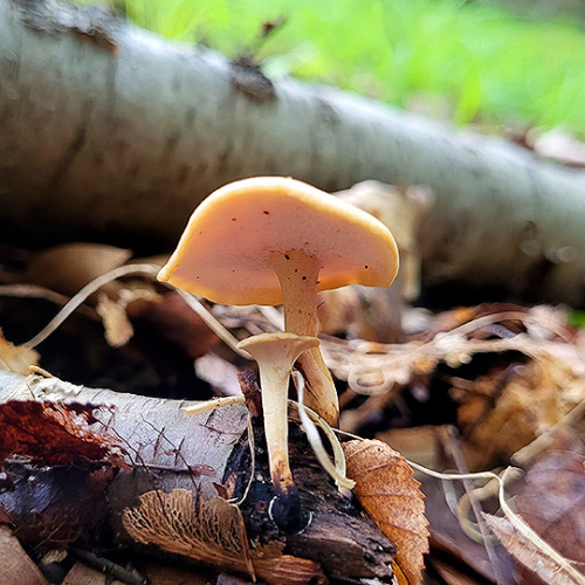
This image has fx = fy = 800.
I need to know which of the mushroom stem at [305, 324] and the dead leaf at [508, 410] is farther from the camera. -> dead leaf
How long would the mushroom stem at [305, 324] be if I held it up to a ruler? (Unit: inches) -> 1.0
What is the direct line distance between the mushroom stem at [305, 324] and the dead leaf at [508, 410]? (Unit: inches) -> 2.3
